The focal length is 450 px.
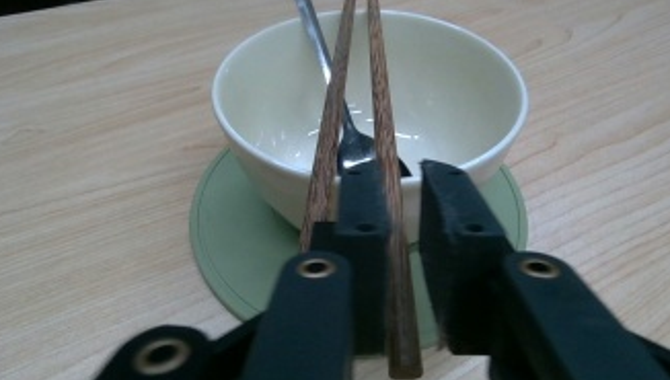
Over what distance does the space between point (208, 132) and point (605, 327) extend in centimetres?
24.0

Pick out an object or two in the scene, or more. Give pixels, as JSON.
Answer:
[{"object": "chopsticks", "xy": [379, 83]}]

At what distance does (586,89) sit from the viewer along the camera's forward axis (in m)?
0.290

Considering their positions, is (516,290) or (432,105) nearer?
(516,290)

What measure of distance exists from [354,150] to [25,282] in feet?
0.492

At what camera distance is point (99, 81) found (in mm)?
301

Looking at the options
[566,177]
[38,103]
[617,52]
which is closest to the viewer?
[566,177]

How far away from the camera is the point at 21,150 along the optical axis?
0.827ft

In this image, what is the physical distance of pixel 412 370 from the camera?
79 mm

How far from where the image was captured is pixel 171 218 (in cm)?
21.8

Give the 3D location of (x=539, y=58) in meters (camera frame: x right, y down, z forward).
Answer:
(0.150, -0.097, 0.317)

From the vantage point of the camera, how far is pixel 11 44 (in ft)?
1.098

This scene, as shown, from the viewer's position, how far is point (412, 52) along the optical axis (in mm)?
217

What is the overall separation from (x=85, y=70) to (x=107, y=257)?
171 millimetres

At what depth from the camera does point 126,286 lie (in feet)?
0.631

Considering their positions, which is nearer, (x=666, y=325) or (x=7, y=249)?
(x=666, y=325)

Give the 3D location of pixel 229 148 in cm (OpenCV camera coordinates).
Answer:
(-5.7, -2.3, 24.5)

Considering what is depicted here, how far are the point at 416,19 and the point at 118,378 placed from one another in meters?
0.198
